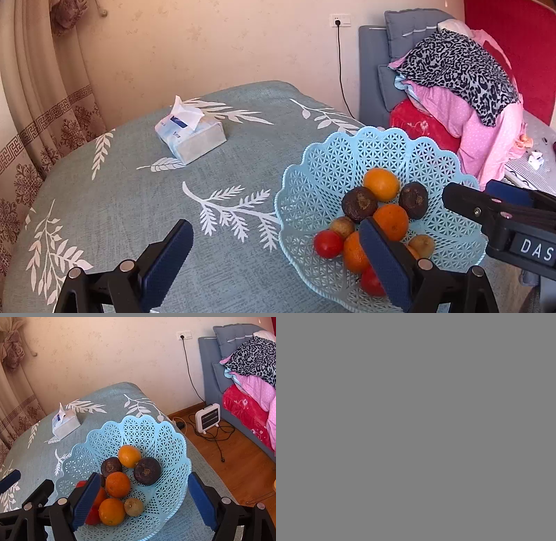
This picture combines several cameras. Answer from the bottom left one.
camera depth of the tissue box located at x=64, y=424: 14.7 in
distance camera to the small heater located at x=208, y=419: 45.1 in
greater camera distance (the light blue lattice basket located at x=165, y=436, the spot at x=52, y=451): The spot at x=52, y=451
the spot at x=152, y=402 observed depth: 15.2 in
